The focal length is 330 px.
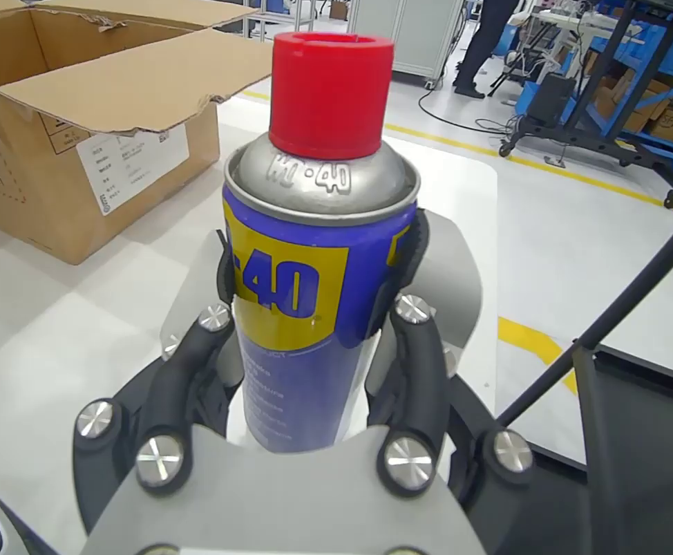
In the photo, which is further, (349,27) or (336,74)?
(349,27)

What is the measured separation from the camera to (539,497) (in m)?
0.81

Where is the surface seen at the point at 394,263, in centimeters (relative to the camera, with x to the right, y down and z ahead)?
(1.7, -0.4, 10.4)

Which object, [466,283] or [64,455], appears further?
[64,455]

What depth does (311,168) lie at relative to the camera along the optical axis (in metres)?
0.08

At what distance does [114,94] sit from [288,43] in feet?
0.59

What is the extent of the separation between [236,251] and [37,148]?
22.6 cm

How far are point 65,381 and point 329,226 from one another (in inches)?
9.63

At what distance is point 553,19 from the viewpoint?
6.718 feet

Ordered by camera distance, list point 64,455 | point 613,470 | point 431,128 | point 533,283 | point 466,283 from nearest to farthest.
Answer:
point 466,283
point 64,455
point 613,470
point 533,283
point 431,128

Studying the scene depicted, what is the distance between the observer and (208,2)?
0.39 m

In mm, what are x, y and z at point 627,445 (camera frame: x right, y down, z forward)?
(387, 225, 470)

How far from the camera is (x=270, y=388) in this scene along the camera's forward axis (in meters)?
0.14

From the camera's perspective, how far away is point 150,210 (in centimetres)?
34.2

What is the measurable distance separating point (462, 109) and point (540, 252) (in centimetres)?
178.7

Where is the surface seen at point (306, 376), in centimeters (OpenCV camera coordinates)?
(-1.2, 3.6, 12.4)

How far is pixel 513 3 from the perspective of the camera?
8.122ft

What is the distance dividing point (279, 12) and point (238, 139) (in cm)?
368.8

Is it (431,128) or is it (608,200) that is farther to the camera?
(431,128)

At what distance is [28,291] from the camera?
0.830 feet

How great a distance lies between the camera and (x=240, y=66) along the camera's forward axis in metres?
0.24

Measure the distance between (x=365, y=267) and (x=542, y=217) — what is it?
191.9 centimetres

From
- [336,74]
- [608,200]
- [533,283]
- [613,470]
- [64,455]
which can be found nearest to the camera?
[336,74]
